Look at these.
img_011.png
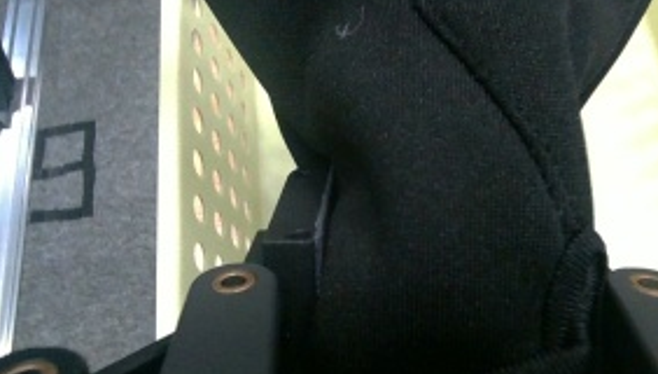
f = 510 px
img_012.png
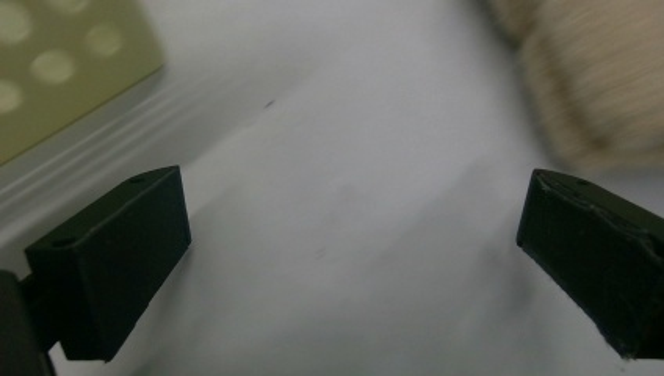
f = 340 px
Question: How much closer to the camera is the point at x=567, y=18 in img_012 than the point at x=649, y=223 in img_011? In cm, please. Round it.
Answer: 9 cm

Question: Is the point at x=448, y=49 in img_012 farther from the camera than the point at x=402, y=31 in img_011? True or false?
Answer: True

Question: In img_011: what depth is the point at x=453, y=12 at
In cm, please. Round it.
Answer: 8 cm

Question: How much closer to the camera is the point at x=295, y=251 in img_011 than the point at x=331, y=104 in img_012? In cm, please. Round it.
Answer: 4 cm

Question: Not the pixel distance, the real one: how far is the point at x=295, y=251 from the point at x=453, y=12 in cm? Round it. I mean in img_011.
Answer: 4 cm

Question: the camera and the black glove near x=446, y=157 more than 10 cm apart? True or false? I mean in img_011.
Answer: False

